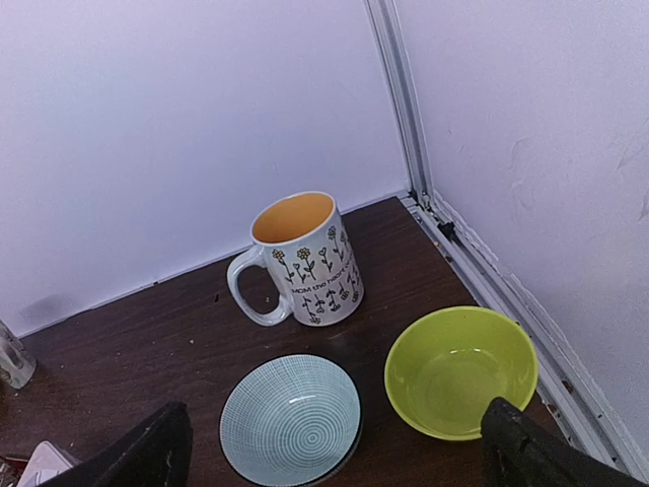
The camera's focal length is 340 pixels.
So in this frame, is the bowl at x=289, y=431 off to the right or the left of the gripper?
left
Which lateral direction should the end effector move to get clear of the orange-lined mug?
right
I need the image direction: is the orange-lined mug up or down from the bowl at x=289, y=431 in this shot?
up
